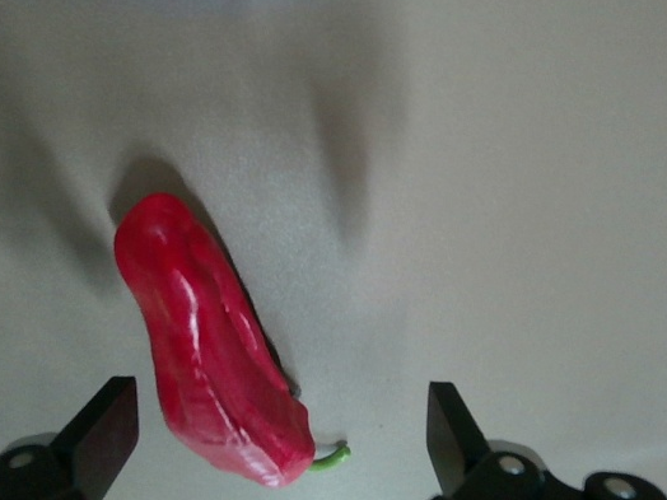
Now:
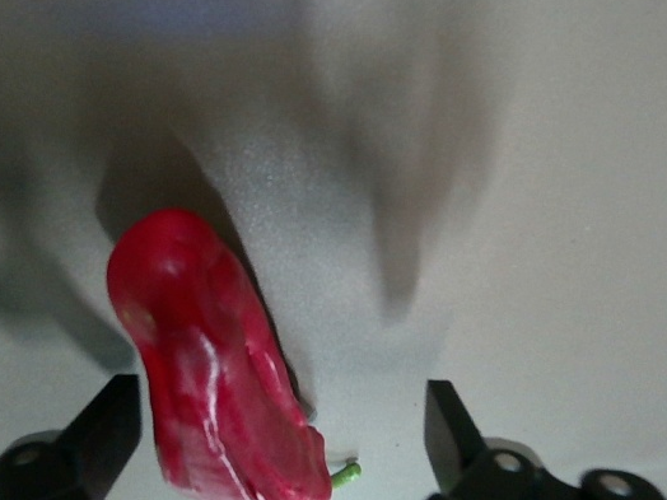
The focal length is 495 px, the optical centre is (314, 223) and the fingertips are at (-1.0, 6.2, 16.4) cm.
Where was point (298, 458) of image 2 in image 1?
[278, 411]
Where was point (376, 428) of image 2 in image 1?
[358, 407]
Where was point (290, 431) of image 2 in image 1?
[270, 388]
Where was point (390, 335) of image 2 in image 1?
[353, 310]
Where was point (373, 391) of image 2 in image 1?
[348, 366]
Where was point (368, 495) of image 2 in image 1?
[360, 475]
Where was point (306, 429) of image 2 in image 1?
[287, 393]
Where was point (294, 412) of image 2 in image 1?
[274, 374]
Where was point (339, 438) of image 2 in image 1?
[325, 418]
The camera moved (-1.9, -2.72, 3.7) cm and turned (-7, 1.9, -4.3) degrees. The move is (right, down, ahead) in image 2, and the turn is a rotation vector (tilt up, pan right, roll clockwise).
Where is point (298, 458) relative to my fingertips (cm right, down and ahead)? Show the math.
Match in image 1: (278, 411)
Lens distortion: small
Corrected for the turn = (278, 411) rotated by (7, -1.9, 4.3) degrees = (252, 341)
Shift in y = 341 − 458 = -117 px
Pixels from centre = 341 − 223 = 118 px
Depth = (focal length × move down − pixels from centre × move ahead) ÷ shift = (495 × (-2.72) − 118 × 3.7) ÷ (-117) = (-1346.4 − 436.6) ÷ (-117) = -1783 ÷ (-117) = 15.2 cm
Right of the camera = (x − centre x) × depth ÷ focal length = (298 − 314) × 15.2 ÷ 495 = -0.5 cm
Down from the camera = (y − centre y) × depth ÷ focal length = (458 − 223) × 15.2 ÷ 495 = 7.2 cm
Offset = (right, down, depth) − fingertips = (-0.5, 7.2, 15.2) − (-1.0, 6.2, 16.4) = (0.5, 1.0, -1.2) cm
If I closed now, would that point be between the fingertips? maybe
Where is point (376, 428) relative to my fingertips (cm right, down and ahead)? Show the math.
Match in image 1: (358, 407)
Lens distortion: small
Corrected for the turn = (358, 407) rotated by (7, -1.9, 4.3) degrees = (329, 343)
Shift in y = 343 − 428 = -85 px
Pixels from centre = 343 − 223 = 120 px
Depth = (focal length × move down − pixels from centre × move ahead) ÷ shift = (495 × (-2.72) − 120 × 3.7) ÷ (-85) = (-1346.4 − 444) ÷ (-85) = -1790.4 ÷ (-85) = 21.1 cm
Right of the camera = (x − centre x) × depth ÷ focal length = (376 − 314) × 21.1 ÷ 495 = 2.6 cm
Down from the camera = (y − centre y) × depth ÷ focal length = (428 − 223) × 21.1 ÷ 495 = 8.7 cm
Offset = (right, down, depth) − fingertips = (2.6, 8.7, 21.1) − (-1.0, 6.2, 16.4) = (3.6, 2.5, 4.7) cm
If I closed now, would that point be between the fingertips? no
